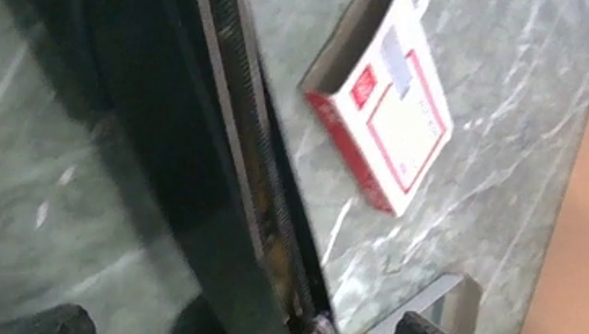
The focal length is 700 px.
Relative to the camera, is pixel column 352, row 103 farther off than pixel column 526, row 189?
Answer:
no
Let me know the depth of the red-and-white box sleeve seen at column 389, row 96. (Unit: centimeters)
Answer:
approx. 20.2 cm
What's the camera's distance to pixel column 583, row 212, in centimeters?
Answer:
approx. 42.5 cm
